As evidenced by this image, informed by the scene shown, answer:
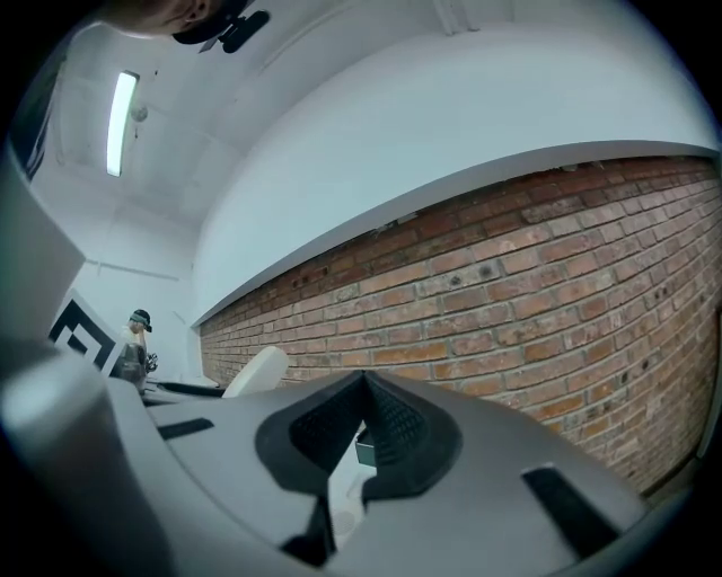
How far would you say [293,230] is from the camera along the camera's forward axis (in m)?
0.614

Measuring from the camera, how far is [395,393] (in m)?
0.076

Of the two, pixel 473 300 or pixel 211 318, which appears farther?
pixel 211 318

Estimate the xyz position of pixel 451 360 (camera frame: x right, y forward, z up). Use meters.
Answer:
(0.241, 0.413, -0.196)

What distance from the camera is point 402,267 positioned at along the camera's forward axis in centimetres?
52.6

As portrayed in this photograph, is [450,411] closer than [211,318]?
Yes

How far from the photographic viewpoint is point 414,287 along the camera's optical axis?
0.498 meters

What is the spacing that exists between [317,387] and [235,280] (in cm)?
108.0

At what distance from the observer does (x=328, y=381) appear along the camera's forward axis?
8.9 centimetres

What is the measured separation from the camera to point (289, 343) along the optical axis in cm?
75.0

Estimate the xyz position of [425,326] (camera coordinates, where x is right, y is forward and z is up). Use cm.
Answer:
(17.9, 46.4, -10.9)

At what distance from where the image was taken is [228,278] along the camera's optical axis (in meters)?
0.946

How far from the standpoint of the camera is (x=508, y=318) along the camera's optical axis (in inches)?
14.05

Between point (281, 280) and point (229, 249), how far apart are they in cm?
60.6

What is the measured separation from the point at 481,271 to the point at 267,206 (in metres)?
0.986

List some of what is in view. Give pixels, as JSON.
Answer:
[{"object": "handset", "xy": [258, 369]}]

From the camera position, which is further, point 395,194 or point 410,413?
point 395,194

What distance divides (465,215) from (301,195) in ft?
2.007
